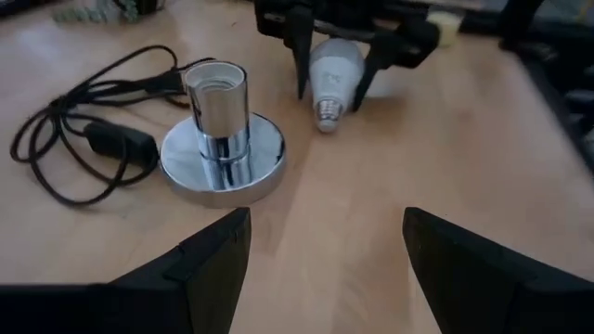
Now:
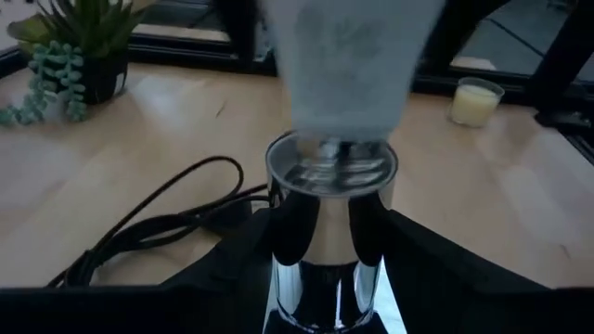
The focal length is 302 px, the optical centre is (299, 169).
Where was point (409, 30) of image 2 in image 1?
moved
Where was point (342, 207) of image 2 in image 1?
moved
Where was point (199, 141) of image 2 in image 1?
[215, 40]
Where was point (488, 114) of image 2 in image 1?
[451, 36]
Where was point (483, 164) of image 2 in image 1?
[431, 69]
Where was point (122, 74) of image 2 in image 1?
out of view
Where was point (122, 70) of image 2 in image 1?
out of view
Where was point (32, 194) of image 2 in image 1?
[103, 59]
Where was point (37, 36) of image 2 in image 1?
out of view
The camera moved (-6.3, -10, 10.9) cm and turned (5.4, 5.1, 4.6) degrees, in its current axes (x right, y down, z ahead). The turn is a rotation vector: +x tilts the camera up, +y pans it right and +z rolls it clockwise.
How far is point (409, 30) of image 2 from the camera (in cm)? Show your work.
In image 1: it moved, so can't triangulate
Depth by eye: about 6.5 cm
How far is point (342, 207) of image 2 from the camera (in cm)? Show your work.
In image 1: it moved, so can't triangulate
Depth by eye: about 8.5 cm
